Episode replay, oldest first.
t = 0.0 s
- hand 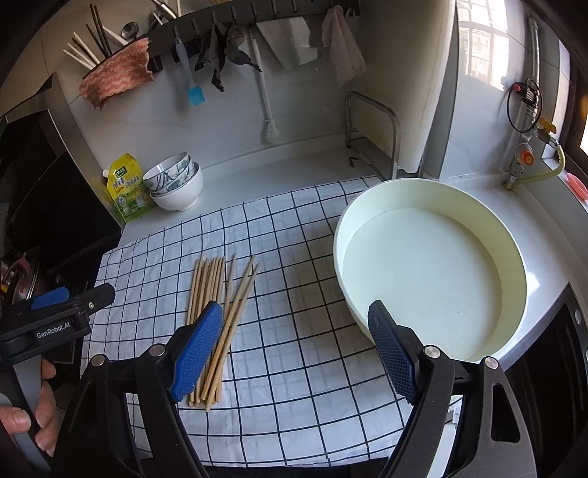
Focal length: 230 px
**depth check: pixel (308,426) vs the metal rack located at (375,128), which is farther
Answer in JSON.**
{"estimate": "metal rack located at (375,128)"}

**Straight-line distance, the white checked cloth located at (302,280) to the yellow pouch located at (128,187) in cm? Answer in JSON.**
{"estimate_cm": 52}

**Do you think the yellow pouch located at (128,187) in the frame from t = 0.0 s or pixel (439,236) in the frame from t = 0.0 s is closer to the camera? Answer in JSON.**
{"estimate": "pixel (439,236) in the frame from t = 0.0 s"}

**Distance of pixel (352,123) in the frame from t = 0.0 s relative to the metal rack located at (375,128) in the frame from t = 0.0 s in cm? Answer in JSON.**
{"estimate_cm": 12}

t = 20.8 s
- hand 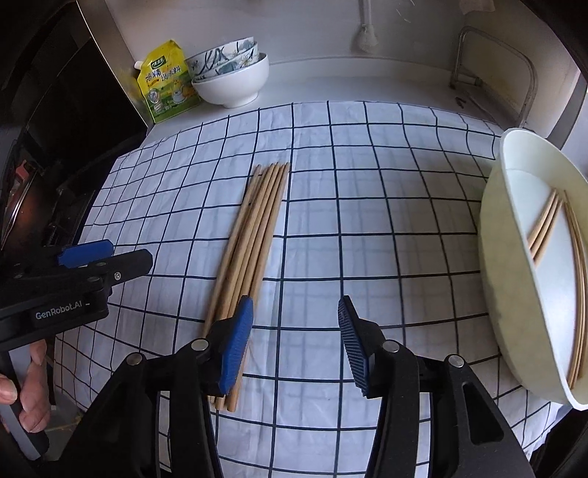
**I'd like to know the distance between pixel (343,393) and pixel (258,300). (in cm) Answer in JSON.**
{"estimate_cm": 10}

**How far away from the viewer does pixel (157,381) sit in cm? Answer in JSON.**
{"estimate_cm": 6}

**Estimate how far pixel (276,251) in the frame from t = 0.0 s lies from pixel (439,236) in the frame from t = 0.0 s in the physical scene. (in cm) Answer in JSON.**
{"estimate_cm": 27}

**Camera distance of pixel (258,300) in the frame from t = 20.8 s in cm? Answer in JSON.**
{"estimate_cm": 18}

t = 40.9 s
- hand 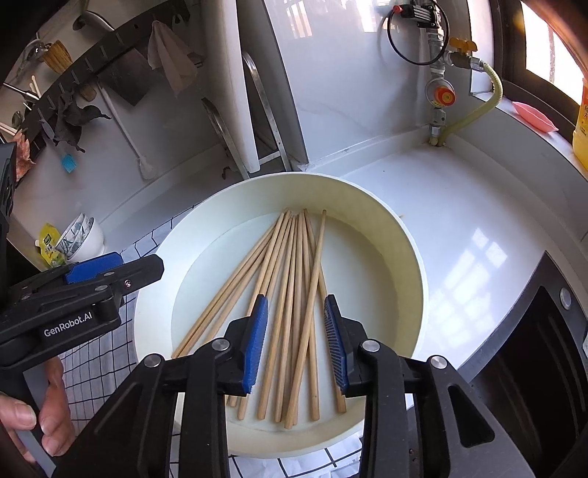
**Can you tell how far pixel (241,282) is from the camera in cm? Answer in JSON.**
{"estimate_cm": 25}

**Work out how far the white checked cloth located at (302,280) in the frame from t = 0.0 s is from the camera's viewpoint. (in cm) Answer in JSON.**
{"estimate_cm": 33}

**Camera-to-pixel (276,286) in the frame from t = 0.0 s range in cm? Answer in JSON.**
{"estimate_cm": 33}

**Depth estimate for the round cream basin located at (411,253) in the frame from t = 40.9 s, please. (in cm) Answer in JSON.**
{"estimate_cm": 17}

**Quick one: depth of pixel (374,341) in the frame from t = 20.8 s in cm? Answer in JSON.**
{"estimate_cm": 8}

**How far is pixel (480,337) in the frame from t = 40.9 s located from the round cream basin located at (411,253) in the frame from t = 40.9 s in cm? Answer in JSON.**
{"estimate_cm": 14}

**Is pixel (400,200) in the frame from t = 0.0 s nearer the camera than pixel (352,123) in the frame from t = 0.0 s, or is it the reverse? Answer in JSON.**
{"estimate": "pixel (400,200) in the frame from t = 0.0 s"}

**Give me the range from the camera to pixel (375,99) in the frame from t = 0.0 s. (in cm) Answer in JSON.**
{"estimate_cm": 35}

